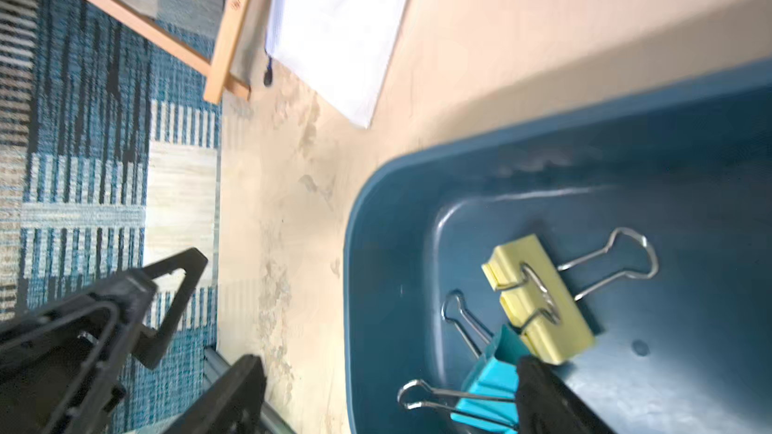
[request] How far forward is the yellow binder clip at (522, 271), measured from the fingertips along where the gripper points?
[reply] 5.6 centimeters.
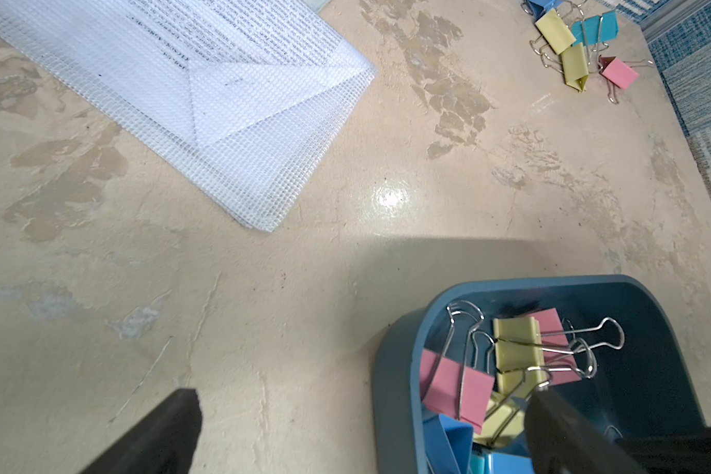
[request] How far forward is the dark teal storage box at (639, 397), measured from the fingertips along where the gripper points?
[reply] 12.4 centimeters.
